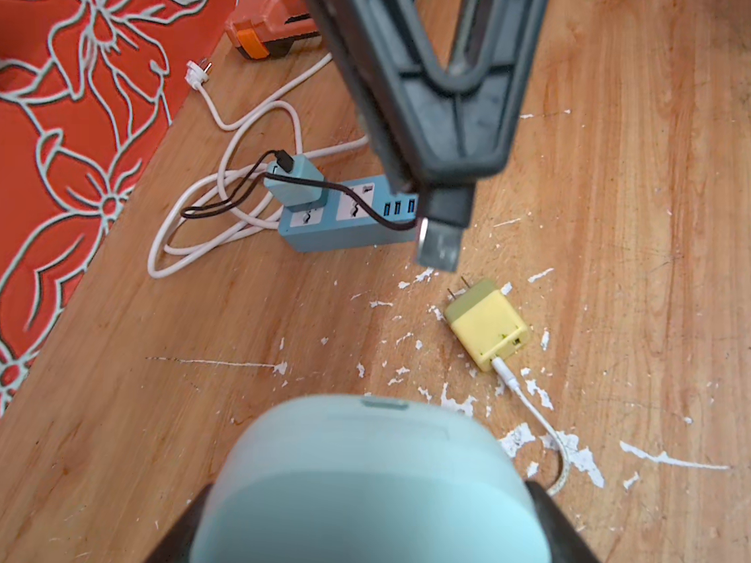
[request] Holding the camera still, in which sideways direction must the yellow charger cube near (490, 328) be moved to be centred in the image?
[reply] left
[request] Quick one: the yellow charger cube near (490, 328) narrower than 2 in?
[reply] yes
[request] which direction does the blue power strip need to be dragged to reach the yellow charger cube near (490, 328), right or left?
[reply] right
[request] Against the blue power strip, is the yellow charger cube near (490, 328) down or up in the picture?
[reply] down
